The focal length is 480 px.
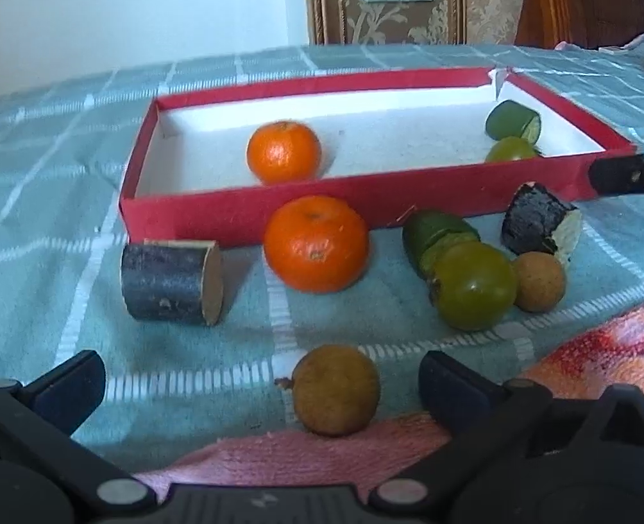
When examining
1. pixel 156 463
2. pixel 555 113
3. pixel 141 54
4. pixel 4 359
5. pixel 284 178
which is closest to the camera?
pixel 156 463

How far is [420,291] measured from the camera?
8.02 inches

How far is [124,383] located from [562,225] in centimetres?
19.2

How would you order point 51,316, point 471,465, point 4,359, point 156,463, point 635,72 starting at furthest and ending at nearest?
point 635,72 > point 51,316 > point 4,359 > point 156,463 > point 471,465

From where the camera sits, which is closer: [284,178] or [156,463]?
[156,463]

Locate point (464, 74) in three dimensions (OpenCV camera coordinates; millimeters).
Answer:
(133, -166, 395)

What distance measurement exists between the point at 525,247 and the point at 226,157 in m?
0.207

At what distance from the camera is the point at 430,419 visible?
128 mm

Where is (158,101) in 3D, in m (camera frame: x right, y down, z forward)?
(-0.127, -0.127, 0.346)

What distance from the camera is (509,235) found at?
21.4cm

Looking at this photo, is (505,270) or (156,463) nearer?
(156,463)

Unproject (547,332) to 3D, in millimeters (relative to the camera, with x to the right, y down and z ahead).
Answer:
(92, 29, 177)

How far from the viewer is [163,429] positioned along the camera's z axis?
0.475 ft

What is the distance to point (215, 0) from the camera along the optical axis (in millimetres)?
798

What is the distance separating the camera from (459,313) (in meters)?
0.171

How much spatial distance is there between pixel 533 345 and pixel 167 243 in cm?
14.8

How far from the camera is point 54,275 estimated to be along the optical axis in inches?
8.37

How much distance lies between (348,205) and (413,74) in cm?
22.2

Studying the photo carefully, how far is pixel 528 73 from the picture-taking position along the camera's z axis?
53.8 centimetres

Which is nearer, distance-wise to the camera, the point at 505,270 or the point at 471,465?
the point at 471,465

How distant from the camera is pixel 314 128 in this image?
358 millimetres

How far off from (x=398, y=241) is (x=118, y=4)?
77.6cm

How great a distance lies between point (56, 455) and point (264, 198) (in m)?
0.161
